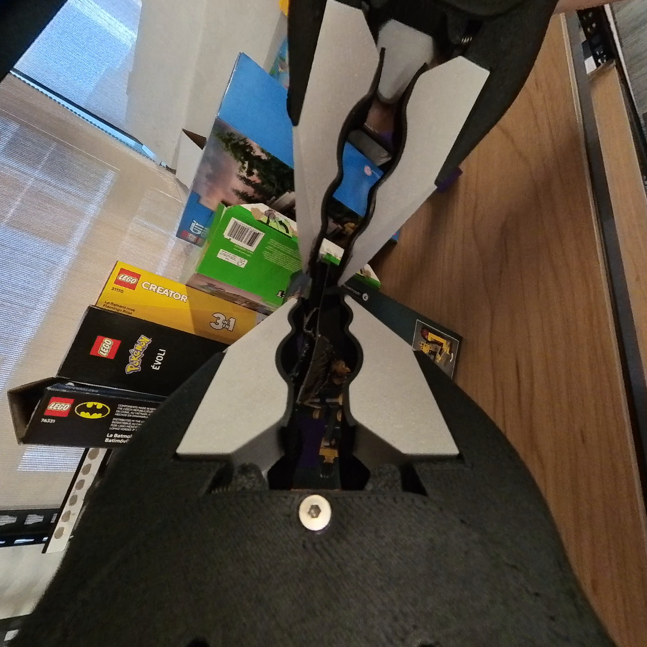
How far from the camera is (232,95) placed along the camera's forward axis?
225 mm

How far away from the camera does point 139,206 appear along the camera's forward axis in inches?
23.46

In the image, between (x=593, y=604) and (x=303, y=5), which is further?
(x=593, y=604)

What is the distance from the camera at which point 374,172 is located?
1.037ft

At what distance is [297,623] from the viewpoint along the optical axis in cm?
3.9

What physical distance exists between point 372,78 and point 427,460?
0.441 ft

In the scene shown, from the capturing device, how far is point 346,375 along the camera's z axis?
155mm

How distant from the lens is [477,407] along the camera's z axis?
7.5cm

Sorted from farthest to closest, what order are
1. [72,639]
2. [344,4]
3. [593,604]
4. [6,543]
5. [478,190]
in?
1. [6,543]
2. [478,190]
3. [593,604]
4. [344,4]
5. [72,639]

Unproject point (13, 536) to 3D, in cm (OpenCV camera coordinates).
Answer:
(-44.3, 30.4, 38.8)

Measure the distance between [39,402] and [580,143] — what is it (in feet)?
1.535

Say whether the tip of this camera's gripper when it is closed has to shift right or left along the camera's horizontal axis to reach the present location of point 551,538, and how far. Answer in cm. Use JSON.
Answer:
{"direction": "right", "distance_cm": 4.2}

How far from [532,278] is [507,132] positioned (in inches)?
6.20

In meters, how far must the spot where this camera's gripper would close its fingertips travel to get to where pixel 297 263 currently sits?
0.148

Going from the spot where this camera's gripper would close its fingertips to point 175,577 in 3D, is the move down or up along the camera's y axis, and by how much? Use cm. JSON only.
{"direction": "down", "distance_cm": 5.4}

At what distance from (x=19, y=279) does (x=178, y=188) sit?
32.0cm

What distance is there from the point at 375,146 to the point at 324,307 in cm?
26.0

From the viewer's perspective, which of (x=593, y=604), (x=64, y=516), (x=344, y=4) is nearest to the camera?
(x=344, y=4)

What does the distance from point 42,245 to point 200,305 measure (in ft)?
1.295

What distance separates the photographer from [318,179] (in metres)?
0.121

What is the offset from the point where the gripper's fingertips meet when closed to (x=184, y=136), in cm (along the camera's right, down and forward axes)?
(-25.9, -33.5, 35.4)

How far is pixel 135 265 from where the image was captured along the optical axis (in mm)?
577

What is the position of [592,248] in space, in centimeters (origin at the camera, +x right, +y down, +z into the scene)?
(17.1, -4.8, 17.2)

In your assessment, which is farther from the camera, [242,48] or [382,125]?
[242,48]

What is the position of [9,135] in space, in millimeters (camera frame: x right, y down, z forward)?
(-556, -333, 482)

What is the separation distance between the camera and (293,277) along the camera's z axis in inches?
7.69
